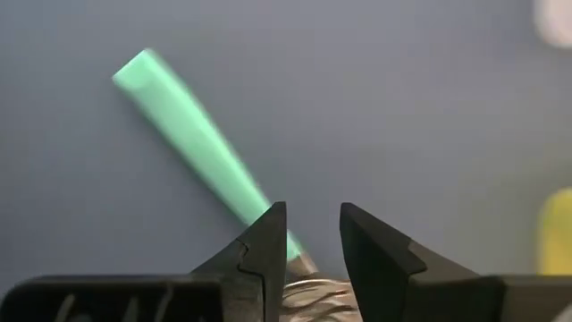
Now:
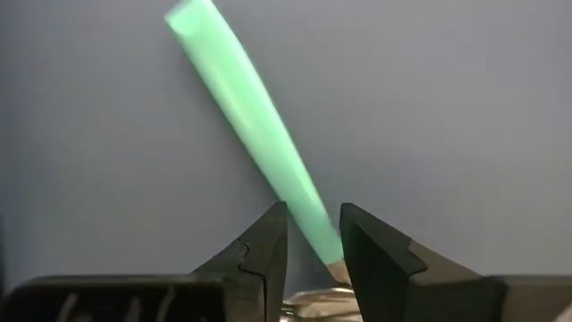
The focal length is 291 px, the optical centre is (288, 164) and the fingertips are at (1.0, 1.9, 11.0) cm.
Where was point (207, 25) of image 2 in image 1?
[153, 76]
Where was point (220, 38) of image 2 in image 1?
[166, 84]
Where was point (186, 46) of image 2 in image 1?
[134, 96]
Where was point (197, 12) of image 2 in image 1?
[143, 66]
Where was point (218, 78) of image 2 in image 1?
[166, 119]
